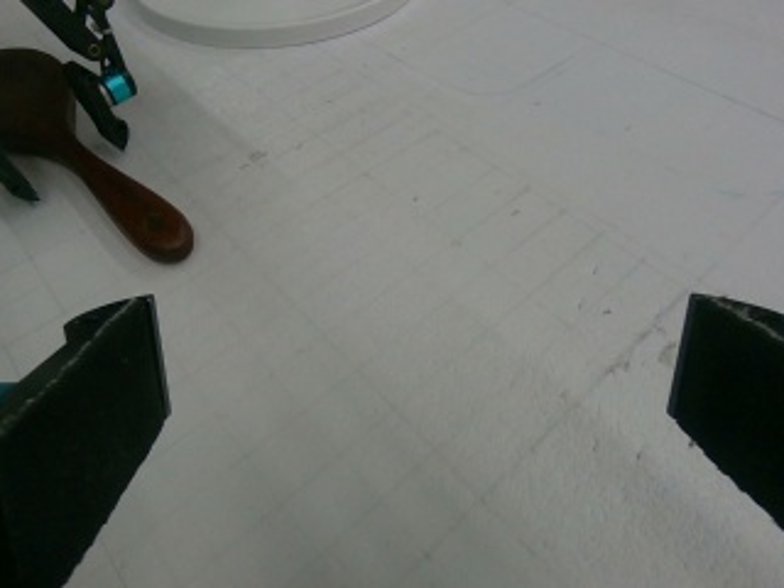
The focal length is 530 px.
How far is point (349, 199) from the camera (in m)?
0.242
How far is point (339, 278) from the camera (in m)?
0.215
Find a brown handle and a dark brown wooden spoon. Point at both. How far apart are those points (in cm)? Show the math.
Brown handle: at (148, 219), depth ≈ 22.2 cm
Dark brown wooden spoon: at (8, 89), depth ≈ 28.5 cm
Gap in the image plane ≈ 12.9 cm
Depth gap = 28.5 − 22.2 = 6.3 cm
Straight-line distance = √(gap in the image plane² + depth gap²) = √(12.9² + 6.3²) = 14.4 cm
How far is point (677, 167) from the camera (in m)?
0.245
